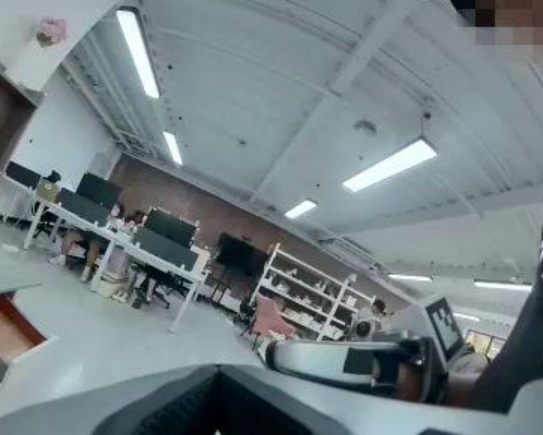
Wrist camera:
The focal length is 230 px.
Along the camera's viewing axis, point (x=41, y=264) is 1.71 m out.
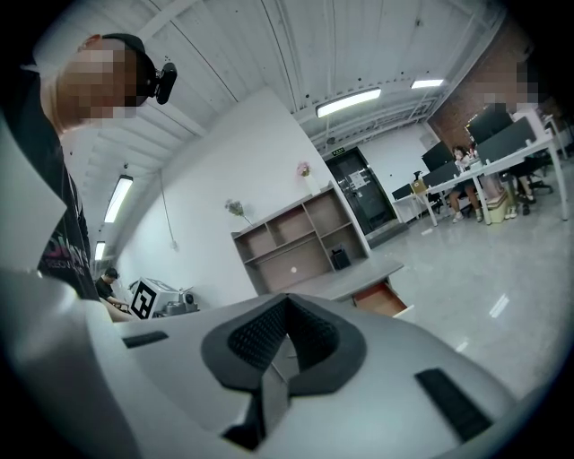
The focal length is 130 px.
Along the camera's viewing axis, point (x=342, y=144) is 3.01 m out.
